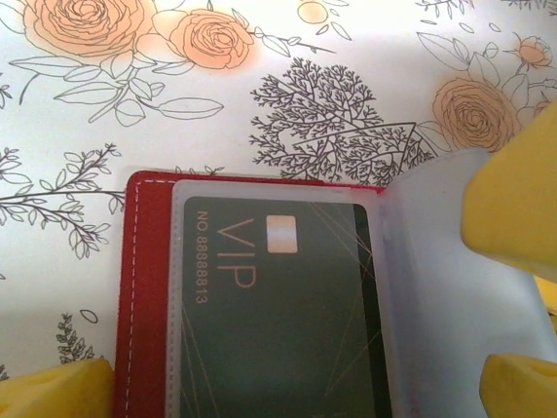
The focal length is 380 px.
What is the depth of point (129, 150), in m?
0.115
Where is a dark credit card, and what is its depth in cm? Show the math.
Pixel: (285, 389)
Opposite edges: (181, 332), (380, 332)
Size in the image = 380 - 181 = 199 px
True size ~ 5.3 cm
Distance = focal length * true size / size in the image = 380 * 5.3 / 199 = 10.1 cm
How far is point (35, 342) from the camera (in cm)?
9.4
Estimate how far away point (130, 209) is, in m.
0.104
